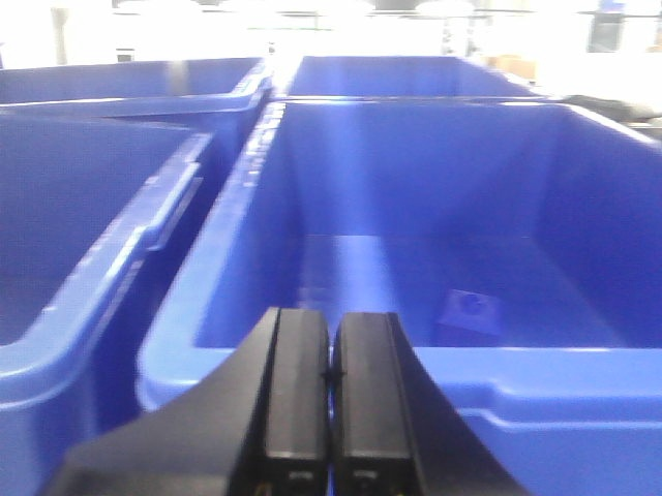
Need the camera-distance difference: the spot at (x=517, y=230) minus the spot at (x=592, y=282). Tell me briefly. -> The spot at (x=517, y=230) sits 13.0 centimetres further back.
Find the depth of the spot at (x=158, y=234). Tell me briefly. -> Depth: 28.6 centimetres.
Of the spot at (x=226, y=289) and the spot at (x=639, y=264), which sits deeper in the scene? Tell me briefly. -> The spot at (x=639, y=264) is more distant.
